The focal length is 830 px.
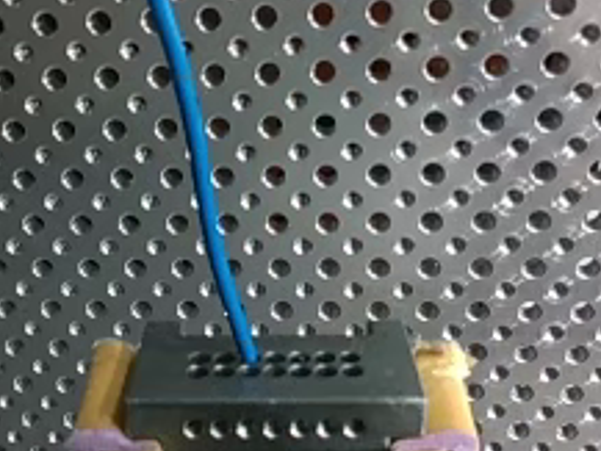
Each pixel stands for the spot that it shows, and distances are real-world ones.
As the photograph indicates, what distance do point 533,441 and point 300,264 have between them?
0.13m

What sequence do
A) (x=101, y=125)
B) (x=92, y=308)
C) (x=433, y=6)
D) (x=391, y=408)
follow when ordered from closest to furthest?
(x=391, y=408) < (x=433, y=6) < (x=101, y=125) < (x=92, y=308)

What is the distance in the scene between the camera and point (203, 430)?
104 millimetres

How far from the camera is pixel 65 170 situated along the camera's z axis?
1.053ft

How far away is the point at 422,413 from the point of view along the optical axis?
101mm

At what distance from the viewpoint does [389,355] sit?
10.9 cm

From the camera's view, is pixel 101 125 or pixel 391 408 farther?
pixel 101 125

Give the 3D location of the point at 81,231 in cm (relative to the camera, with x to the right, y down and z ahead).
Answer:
(-8.8, 0.2, 33.4)

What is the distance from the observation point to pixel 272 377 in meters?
0.11

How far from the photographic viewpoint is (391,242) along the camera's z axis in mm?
325

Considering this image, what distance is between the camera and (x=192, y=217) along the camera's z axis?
32.4 centimetres

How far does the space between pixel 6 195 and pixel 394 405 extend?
26.3 cm

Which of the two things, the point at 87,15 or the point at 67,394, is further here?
the point at 67,394

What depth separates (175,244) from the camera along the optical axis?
1.087 feet

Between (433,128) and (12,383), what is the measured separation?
21.6 cm

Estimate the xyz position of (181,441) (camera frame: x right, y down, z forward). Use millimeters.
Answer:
(-15, 28, 106)

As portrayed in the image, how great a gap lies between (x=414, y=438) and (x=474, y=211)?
0.729 ft

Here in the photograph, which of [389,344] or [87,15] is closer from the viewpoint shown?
[389,344]

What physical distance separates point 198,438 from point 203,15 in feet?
0.71

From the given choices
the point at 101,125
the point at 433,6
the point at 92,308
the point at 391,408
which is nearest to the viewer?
the point at 391,408

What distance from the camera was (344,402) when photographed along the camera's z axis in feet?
0.33

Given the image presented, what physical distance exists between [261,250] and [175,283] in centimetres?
3.9

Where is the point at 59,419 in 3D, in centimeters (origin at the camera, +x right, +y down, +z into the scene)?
(-11.0, 8.9, 37.6)
